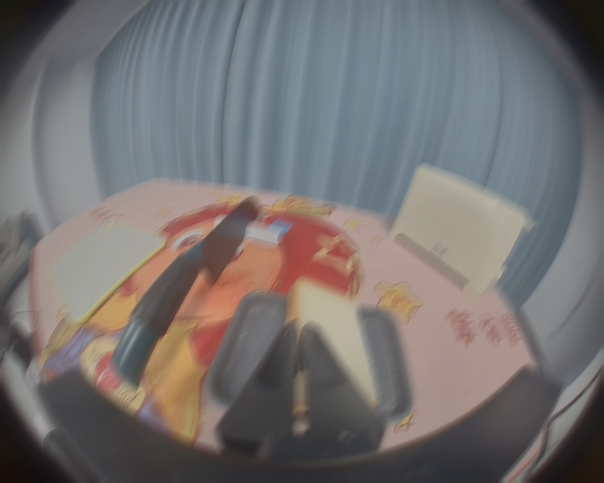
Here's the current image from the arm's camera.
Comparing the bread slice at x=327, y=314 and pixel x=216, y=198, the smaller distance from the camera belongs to the bread slice at x=327, y=314.
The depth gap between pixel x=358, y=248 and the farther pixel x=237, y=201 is 115 millimetres.
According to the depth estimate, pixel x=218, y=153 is 884 millimetres from the camera.
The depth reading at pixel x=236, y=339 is 119 millimetres.
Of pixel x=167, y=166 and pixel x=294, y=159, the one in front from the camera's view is pixel x=294, y=159.
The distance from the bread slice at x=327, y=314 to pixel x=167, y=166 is 1619 millimetres.
